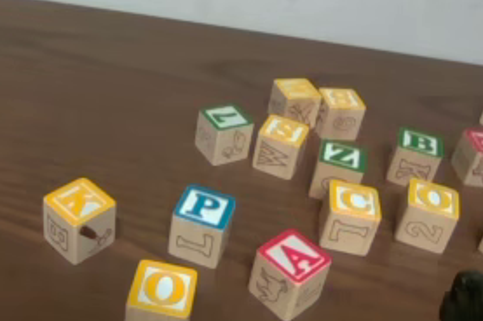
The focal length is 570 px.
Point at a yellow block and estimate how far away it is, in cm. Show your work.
Location: (79, 218)
Endpoints: (46, 238), (114, 199)
Apparent span = √((114 − 46)² + (238 − 199)²) = 78 px
Physical span ≈ 4.5 cm
Depth = focal length × physical span / apparent span = 570 × 4.5 / 78 = 32.9 cm
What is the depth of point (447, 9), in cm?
58.0
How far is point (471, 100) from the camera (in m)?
0.527
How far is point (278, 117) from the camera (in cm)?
41.1
